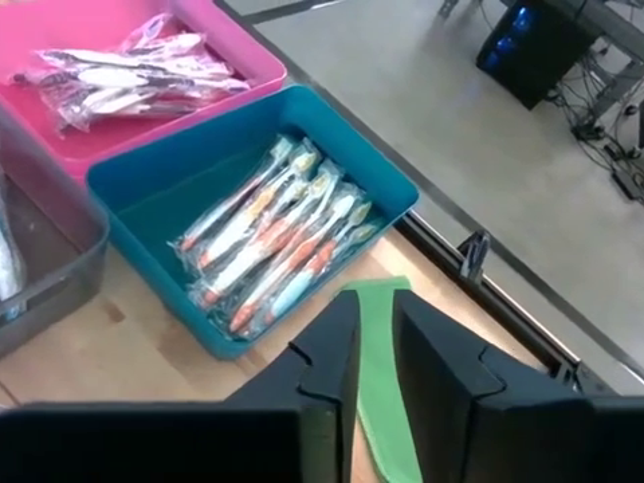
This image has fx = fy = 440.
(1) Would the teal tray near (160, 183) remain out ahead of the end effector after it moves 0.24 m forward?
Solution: Yes
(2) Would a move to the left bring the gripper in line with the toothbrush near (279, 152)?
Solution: Yes
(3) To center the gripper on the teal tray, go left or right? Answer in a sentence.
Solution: In this image, the teal tray sits on the gripper's left.
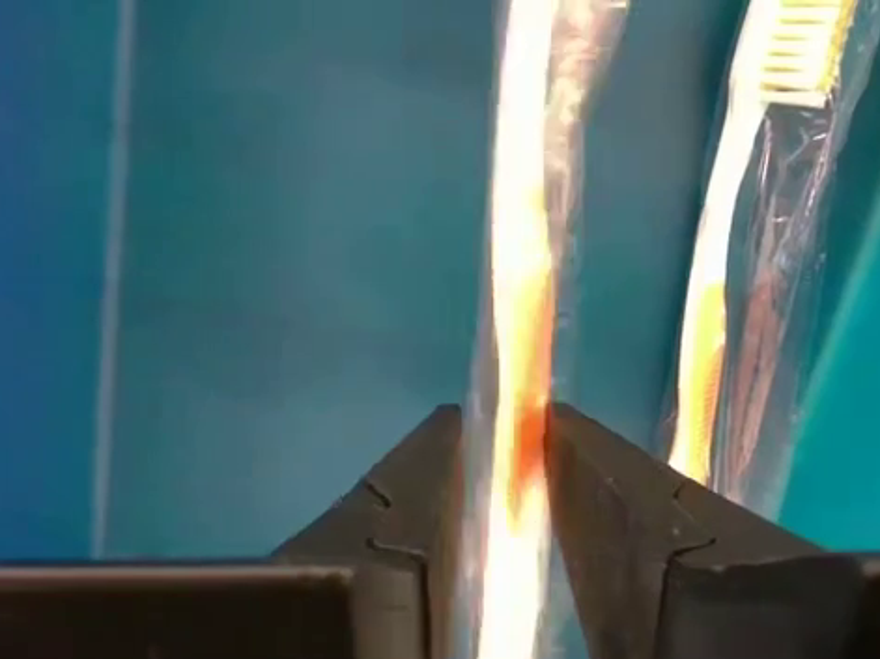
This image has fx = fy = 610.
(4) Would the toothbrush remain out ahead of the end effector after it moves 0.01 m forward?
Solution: Yes
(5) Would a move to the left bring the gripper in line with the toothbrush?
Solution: No
